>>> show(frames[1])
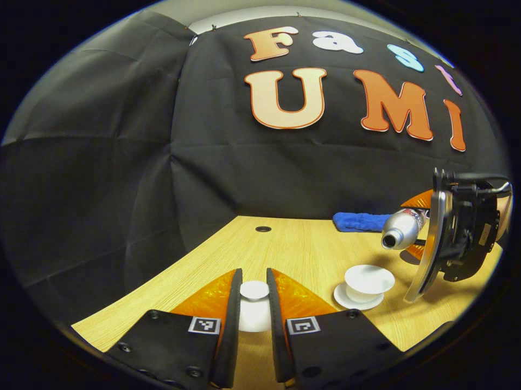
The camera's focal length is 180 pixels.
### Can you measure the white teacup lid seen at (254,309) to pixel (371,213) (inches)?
about 27.1 inches

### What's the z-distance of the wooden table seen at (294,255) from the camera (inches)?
about 16.2 inches

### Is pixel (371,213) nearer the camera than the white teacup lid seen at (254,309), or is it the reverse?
the white teacup lid seen at (254,309)

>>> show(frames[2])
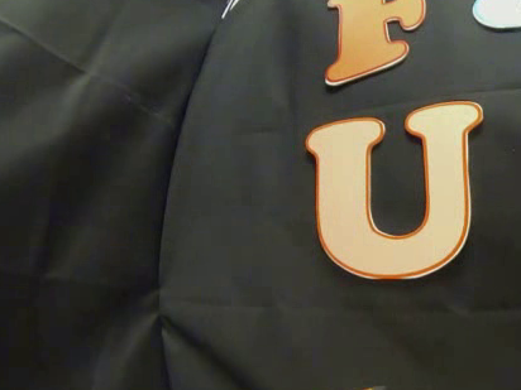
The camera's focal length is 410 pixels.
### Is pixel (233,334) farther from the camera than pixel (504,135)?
yes

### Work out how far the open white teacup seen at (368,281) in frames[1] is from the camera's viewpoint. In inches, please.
about 7.8 inches

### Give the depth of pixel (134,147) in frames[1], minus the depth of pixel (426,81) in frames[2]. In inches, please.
-8.9 inches

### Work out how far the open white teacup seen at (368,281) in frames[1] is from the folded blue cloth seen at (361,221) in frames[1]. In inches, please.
about 15.5 inches

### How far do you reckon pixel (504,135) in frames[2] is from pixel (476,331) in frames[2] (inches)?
about 13.8 inches

